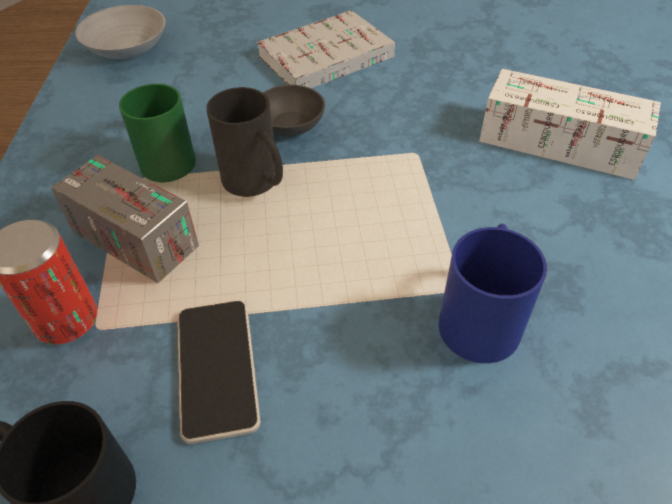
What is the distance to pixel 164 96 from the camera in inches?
30.13

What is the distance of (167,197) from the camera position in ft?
2.15

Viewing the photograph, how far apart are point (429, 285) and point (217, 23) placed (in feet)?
2.13

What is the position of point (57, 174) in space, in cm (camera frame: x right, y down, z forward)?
(-36.4, -10.1, 79.6)

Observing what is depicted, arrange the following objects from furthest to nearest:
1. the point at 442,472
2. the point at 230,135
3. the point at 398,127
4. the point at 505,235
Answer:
the point at 398,127, the point at 230,135, the point at 505,235, the point at 442,472

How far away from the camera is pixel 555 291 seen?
2.161ft

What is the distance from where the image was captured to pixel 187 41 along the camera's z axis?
1.01 m

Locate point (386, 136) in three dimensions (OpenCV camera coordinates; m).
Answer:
(0.069, -0.159, 0.837)

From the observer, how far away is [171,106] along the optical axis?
2.539ft

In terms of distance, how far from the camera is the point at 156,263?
0.65 m

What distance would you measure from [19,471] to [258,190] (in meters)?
0.40

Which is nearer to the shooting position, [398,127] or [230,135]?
[230,135]

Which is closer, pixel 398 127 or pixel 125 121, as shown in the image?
pixel 125 121

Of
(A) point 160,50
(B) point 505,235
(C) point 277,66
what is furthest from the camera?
(A) point 160,50

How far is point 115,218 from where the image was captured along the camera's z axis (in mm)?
637

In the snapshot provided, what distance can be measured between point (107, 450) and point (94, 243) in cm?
31.1

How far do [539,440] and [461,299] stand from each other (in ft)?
0.47

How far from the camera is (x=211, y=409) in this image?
0.56 m

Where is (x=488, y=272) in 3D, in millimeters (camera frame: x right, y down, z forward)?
(155, 21, 621)

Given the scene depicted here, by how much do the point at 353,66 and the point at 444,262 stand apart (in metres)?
0.40

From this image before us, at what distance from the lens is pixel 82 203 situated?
653 mm

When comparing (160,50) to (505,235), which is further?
(160,50)

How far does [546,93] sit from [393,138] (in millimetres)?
203
